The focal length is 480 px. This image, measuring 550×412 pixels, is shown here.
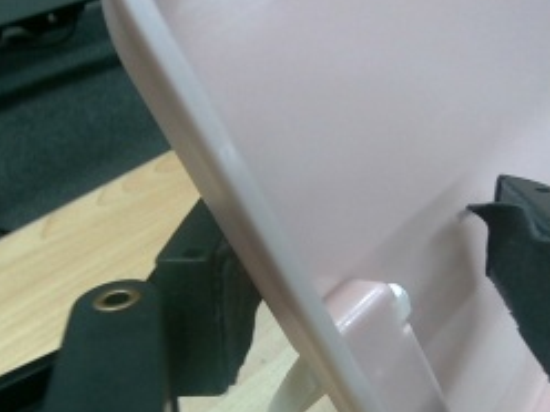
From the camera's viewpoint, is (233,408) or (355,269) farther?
(233,408)

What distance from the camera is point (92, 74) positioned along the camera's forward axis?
1.733m

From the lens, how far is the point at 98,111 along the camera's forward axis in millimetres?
1587

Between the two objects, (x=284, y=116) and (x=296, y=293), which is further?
(x=284, y=116)

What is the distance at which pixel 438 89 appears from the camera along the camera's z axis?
11.9cm

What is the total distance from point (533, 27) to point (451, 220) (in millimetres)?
77

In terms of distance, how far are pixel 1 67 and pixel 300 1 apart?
1954 mm

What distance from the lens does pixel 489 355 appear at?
115mm

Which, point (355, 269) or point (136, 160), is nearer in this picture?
point (355, 269)

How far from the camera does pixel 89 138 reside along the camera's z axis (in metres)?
1.497

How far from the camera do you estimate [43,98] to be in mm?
1645

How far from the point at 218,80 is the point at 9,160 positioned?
1.528 meters

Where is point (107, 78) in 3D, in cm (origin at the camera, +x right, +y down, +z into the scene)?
(-54.9, -42.3, 171.7)

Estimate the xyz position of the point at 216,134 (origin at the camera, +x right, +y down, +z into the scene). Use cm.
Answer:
(-0.8, -1.0, 7.1)

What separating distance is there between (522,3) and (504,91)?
0.033m

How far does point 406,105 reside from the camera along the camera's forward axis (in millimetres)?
113

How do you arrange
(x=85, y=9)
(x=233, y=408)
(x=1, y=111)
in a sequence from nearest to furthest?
(x=233, y=408) < (x=1, y=111) < (x=85, y=9)

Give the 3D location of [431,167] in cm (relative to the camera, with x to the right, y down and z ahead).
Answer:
(3.8, -0.9, 11.3)

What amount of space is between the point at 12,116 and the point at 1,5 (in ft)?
1.013

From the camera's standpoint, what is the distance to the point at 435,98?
11.8cm

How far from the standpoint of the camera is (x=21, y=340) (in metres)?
0.286

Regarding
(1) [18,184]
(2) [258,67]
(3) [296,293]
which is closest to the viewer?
(3) [296,293]

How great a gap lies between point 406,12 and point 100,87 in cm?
170.1
